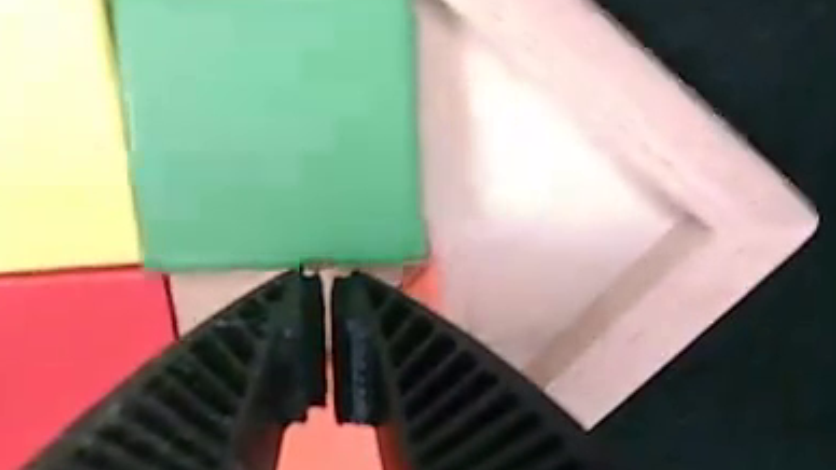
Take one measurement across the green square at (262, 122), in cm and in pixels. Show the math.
True span ≈ 3.8 cm
Endpoints: (126, 128), (417, 116)
Span in pixels = sqrt((417 - 126)^2 + (128 - 116)^2) = 291 px
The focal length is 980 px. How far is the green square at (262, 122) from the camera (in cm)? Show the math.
Depth = focal length * true span / span in pixels = 980 * 3.8 / 291 = 12.8 cm
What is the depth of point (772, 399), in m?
0.15
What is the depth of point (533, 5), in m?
0.12
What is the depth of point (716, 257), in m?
0.13
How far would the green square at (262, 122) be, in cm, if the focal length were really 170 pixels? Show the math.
Depth = focal length * true span / span in pixels = 170 * 3.8 / 291 = 2.2 cm
